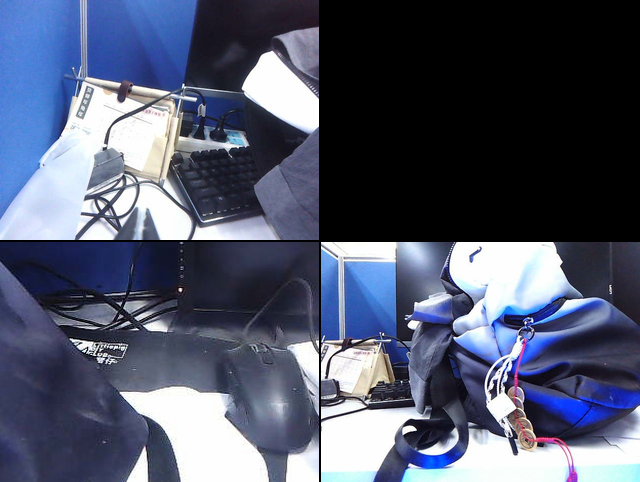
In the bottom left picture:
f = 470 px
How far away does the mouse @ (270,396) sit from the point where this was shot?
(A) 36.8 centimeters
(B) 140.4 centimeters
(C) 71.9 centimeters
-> (A) 36.8 centimeters
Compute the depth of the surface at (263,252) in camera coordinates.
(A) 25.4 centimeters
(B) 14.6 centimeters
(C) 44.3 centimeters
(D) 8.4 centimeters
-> (C) 44.3 centimeters
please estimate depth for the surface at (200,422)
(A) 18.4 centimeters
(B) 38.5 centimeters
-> (B) 38.5 centimeters
